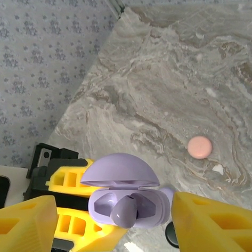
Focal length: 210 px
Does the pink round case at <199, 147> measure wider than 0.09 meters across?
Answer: no
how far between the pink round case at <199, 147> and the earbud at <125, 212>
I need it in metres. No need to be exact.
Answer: 0.37
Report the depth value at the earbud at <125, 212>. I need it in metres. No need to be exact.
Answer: 0.11
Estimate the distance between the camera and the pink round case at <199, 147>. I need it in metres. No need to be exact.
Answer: 0.44
